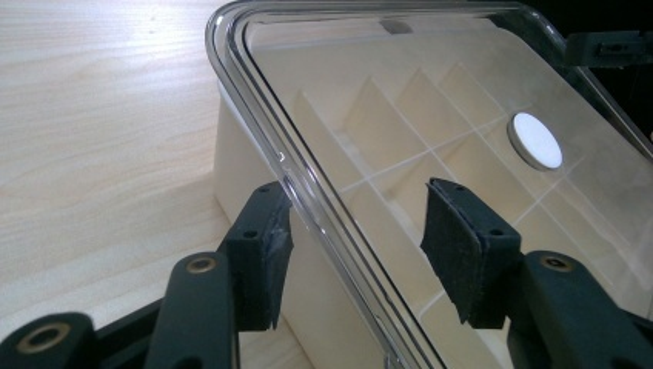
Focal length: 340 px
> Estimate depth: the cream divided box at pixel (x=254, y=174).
Roughly 5.2 in from the viewpoint.
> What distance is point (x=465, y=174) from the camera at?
I'd estimate 8.4 in.
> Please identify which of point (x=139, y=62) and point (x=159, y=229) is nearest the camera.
I'd say point (x=159, y=229).
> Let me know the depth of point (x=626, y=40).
Close to 9.4 in.
